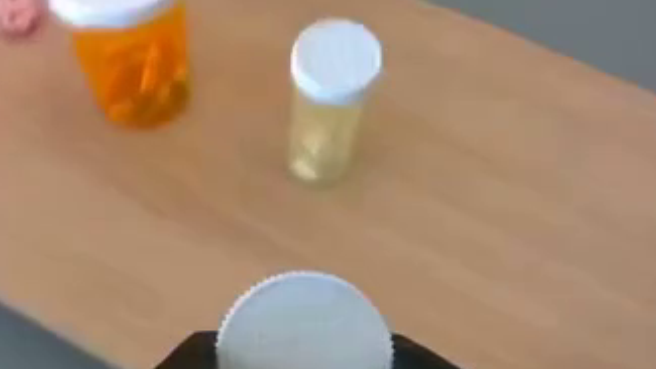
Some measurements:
Query: am i right that the point at (x=305, y=307) is further from camera than the point at (x=469, y=168)
Result: no
Query: In terms of depth, which comes first from the camera: the point at (x=212, y=1) or the point at (x=439, y=279)?
Result: point at (x=439, y=279)
Query: Could you estimate how far the point at (x=374, y=142) is from the camera, in mm?
Result: 256
Query: From the camera's point of view, is the point at (x=263, y=101) more than 100 mm away?
Result: yes
Query: Give the depth of the point at (x=25, y=21) relative to the camera. (in mm)
Result: 260
Query: what is distance between the point at (x=469, y=168) and the point at (x=25, y=21)
(in mm)
Result: 186
Query: How far is the point at (x=212, y=1) located from the point at (x=263, y=101), in mm?
Result: 55
